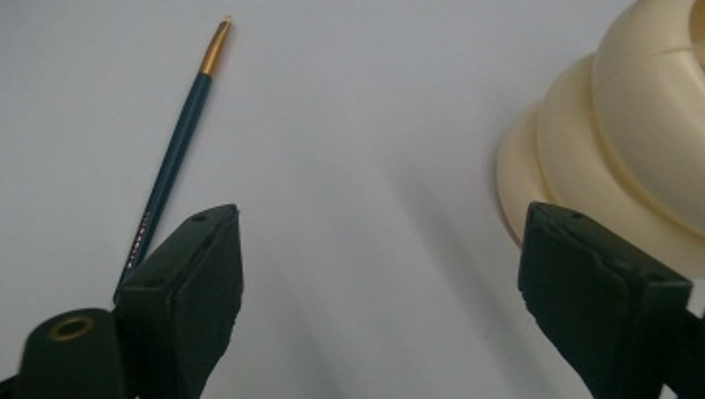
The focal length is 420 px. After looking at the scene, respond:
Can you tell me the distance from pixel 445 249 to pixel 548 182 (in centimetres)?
5.2

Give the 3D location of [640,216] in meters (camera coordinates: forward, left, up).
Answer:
(0.147, -0.101, -0.006)

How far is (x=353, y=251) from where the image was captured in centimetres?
18.2

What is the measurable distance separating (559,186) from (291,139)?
0.117 meters

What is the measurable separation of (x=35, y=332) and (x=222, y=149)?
0.134 meters

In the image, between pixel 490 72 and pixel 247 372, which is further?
pixel 490 72

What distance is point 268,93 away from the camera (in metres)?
0.206

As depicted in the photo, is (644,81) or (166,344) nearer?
(166,344)

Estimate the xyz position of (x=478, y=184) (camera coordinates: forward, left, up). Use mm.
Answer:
(211, -63, 8)

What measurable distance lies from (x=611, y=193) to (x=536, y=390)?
0.088 meters

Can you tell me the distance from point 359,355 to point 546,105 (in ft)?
0.421

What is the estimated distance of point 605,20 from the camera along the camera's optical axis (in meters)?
0.291

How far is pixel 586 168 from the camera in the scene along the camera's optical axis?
0.154 m

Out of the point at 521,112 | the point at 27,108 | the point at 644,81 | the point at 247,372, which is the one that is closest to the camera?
the point at 644,81

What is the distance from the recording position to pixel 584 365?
0.078 metres

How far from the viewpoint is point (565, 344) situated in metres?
0.084

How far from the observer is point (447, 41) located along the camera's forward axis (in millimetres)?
247

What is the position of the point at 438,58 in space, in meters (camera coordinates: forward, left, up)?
(0.240, -0.049, 0.080)

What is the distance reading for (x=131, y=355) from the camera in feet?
0.217

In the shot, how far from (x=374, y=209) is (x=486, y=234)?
0.056 m

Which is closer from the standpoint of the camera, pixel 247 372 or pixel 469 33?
pixel 247 372

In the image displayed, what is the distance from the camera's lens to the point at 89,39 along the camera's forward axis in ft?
0.643

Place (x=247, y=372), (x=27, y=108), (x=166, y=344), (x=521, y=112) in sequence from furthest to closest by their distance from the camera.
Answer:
(x=521, y=112), (x=27, y=108), (x=247, y=372), (x=166, y=344)
